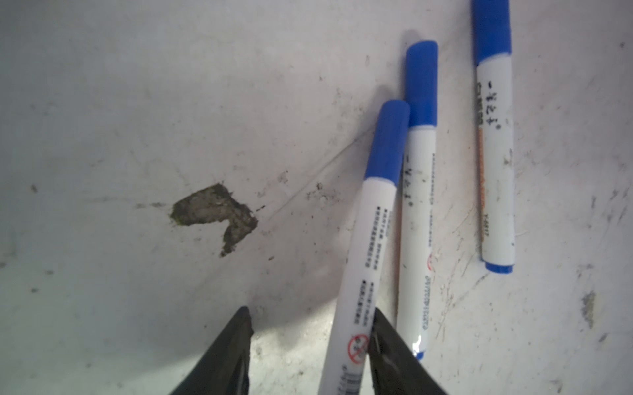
(1) The capped pen at pixel column 370, row 239 within 0.022 m of the fingers' ends? (yes/no)
Solution: no
